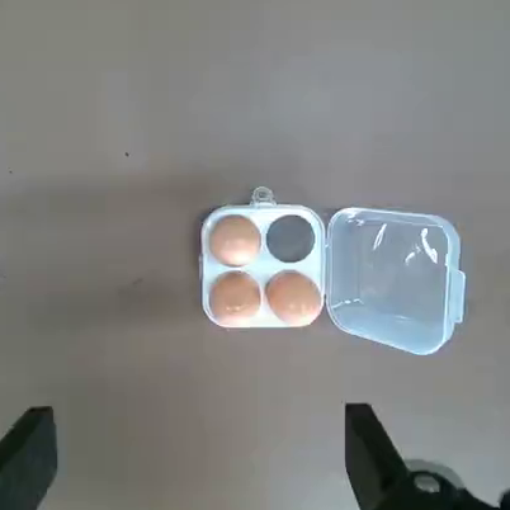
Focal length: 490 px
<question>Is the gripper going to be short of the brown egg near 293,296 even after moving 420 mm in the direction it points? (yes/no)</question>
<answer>no</answer>
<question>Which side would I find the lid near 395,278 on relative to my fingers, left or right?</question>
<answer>Right, that's it.</answer>
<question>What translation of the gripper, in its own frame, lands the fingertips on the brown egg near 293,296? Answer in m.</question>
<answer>The hand-frame displacement from the fingertips to the brown egg near 293,296 is 0.058 m right, 0.023 m down and 0.242 m forward.</answer>
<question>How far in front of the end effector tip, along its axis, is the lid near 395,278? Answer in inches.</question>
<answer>Something like 9.1 in.</answer>
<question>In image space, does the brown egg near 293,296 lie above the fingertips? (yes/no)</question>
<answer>Yes.</answer>
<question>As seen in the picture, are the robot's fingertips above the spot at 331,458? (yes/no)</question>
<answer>Yes.</answer>
